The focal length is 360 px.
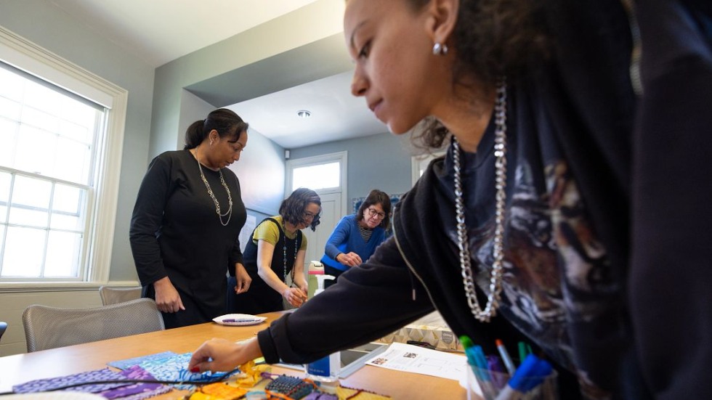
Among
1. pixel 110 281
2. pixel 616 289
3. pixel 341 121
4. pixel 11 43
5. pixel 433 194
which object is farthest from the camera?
pixel 341 121

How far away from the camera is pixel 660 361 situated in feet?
0.76

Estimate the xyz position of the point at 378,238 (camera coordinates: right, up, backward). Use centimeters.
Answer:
(18, -30, -281)

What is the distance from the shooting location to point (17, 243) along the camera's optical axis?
2371mm

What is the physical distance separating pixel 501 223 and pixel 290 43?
8.44ft

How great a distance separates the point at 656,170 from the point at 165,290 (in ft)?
5.13

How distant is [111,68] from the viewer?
2.94 meters

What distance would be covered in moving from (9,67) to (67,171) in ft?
2.46

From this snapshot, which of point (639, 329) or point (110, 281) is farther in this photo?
point (110, 281)

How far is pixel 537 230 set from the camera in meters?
0.38

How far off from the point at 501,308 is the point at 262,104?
13.7ft

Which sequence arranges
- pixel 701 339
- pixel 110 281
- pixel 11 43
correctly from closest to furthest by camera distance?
pixel 701 339 < pixel 11 43 < pixel 110 281

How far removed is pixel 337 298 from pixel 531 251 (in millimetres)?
405

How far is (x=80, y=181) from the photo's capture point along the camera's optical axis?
278 cm

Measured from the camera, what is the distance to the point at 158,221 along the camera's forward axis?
4.91ft

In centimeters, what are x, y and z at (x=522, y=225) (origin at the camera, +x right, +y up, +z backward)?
(18, -3, -40)

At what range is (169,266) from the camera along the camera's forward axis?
151cm

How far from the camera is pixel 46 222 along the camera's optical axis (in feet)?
8.36

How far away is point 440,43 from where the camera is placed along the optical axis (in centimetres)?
45

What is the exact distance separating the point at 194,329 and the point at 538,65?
1330 millimetres

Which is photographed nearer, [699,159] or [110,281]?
[699,159]

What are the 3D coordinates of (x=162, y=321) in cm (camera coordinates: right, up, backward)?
(-75, -47, -138)

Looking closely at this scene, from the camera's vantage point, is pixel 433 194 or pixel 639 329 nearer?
pixel 639 329
